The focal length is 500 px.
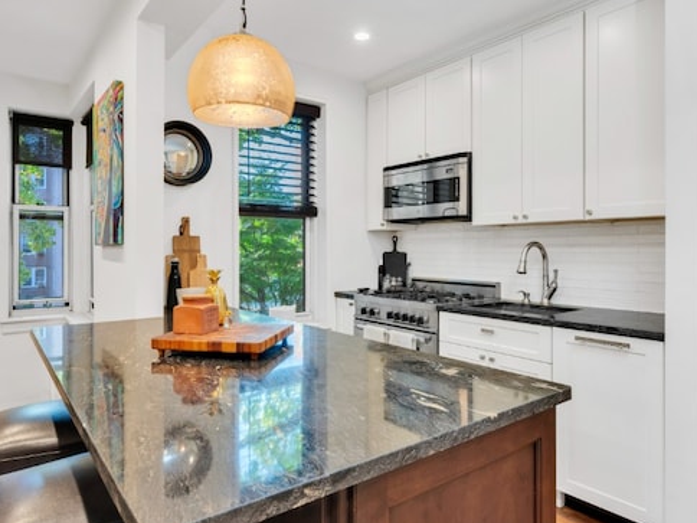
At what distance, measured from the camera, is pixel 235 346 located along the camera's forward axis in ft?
4.84

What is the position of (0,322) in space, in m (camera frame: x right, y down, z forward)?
(-2.62, 0.45, 3.68)

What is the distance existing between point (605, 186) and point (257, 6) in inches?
84.2

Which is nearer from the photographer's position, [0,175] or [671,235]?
[671,235]

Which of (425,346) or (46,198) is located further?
(46,198)

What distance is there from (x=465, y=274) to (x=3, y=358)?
139 inches

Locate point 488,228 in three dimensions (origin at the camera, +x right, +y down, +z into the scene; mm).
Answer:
(977, -233, 3502)

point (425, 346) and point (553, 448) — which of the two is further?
point (425, 346)

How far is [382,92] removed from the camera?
12.9 feet

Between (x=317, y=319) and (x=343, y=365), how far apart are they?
2577mm

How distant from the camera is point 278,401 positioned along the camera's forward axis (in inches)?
42.5

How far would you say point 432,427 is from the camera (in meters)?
0.92

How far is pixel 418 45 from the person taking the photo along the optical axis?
3336 mm

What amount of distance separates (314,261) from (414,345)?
1.19 meters

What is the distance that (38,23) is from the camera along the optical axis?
2.81 m

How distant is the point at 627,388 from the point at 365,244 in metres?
2.31

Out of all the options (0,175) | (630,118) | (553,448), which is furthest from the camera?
(0,175)

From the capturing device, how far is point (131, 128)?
240 cm

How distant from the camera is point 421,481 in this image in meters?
0.89

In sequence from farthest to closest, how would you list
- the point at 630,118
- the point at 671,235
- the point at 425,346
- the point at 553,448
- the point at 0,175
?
the point at 0,175 → the point at 425,346 → the point at 630,118 → the point at 671,235 → the point at 553,448

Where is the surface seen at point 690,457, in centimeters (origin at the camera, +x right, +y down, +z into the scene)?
(128, 73, 193)

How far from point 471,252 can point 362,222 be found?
0.94m

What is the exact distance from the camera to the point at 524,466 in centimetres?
113
